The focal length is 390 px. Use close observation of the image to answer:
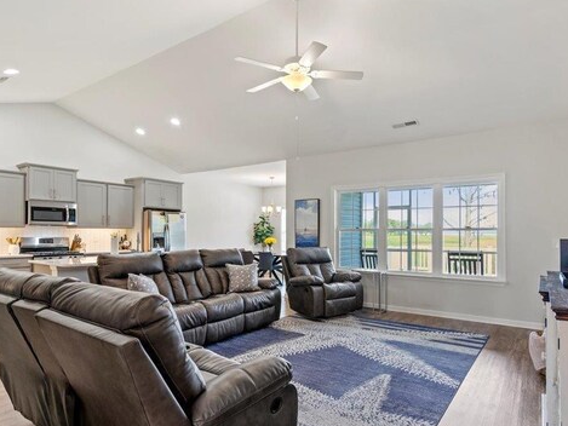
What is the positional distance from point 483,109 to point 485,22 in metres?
1.55

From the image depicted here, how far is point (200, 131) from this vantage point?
23.7ft

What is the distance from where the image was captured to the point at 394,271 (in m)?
6.20

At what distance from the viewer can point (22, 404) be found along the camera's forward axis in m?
2.45

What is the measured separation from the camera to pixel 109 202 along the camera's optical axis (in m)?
8.01

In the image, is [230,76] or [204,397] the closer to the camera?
[204,397]

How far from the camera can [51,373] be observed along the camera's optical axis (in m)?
2.02

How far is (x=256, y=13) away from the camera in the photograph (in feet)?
13.7

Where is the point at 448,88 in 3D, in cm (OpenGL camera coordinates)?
(201, 150, -465)

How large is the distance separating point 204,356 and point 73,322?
32.9 inches

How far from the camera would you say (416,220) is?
6049 millimetres

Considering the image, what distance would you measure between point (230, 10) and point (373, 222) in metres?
3.91

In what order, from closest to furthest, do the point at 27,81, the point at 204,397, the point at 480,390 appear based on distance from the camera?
the point at 204,397
the point at 480,390
the point at 27,81

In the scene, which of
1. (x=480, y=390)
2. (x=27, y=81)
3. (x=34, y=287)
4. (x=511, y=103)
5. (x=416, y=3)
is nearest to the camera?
(x=34, y=287)

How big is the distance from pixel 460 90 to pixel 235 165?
16.0ft

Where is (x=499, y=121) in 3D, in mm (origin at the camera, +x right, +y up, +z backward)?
(2893, 1221, -5079)

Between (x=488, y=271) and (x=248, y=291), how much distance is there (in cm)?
340

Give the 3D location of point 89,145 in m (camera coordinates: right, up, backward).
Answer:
(-3.85, 1.32, -7.94)

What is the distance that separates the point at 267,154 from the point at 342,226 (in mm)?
2033

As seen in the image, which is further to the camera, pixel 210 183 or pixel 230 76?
pixel 210 183

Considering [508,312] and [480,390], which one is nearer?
[480,390]

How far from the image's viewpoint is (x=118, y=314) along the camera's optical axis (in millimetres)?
1532

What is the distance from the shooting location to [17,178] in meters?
6.71
